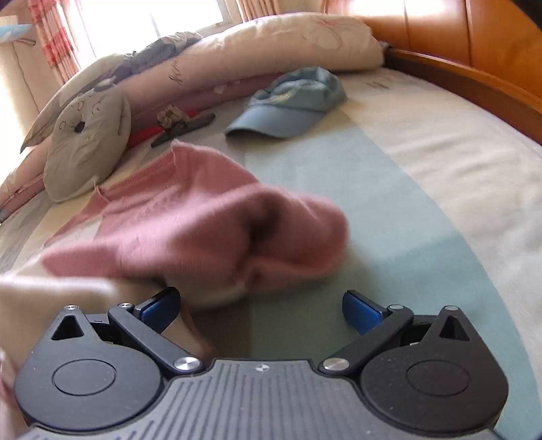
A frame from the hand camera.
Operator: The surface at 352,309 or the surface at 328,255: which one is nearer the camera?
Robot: The surface at 352,309
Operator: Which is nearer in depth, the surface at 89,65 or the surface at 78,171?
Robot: The surface at 78,171
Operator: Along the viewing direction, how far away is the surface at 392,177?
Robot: 22.6 cm
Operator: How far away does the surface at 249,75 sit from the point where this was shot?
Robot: 57.7 cm
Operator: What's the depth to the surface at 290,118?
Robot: 36.0 cm
